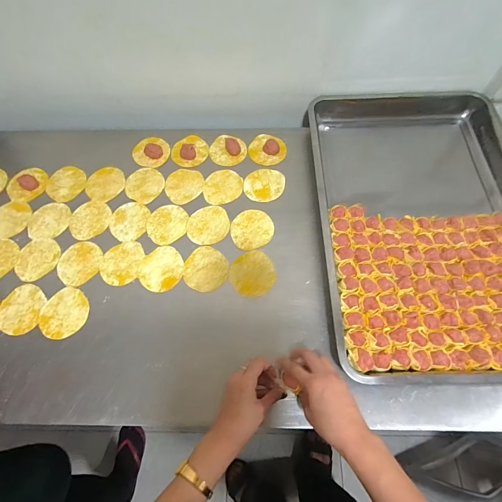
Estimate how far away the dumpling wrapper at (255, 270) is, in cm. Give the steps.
Endpoints: (228, 273), (275, 273)
Physical span: about 8.6 cm
Span in pixels = 275 - 228 = 47 px
Focal length: about 320 px
Distance from the camera = focal length * physical span / span in pixels = 320 * 8.6 / 47 = 58.6 cm
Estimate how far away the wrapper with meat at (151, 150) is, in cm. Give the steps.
Endpoints: (131, 152), (170, 152)
Physical span: about 8.5 cm
Span in pixels = 170 - 131 = 39 px
Distance from the camera = focal length * physical span / span in pixels = 320 * 8.5 / 39 = 69.7 cm
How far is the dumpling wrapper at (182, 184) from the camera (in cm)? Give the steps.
Endpoints: (164, 187), (203, 186)
Physical span: about 8.1 cm
Span in pixels = sqrt((203 - 164)^2 + (187 - 186)^2) = 39 px
Distance from the camera = focal length * physical span / span in pixels = 320 * 8.1 / 39 = 66.5 cm
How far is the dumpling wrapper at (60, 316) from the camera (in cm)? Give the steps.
Endpoints: (63, 288), (63, 339)
Physical span: about 8.8 cm
Span in pixels = 339 - 288 = 51 px
Distance from the camera = focal length * physical span / span in pixels = 320 * 8.8 / 51 = 55.2 cm
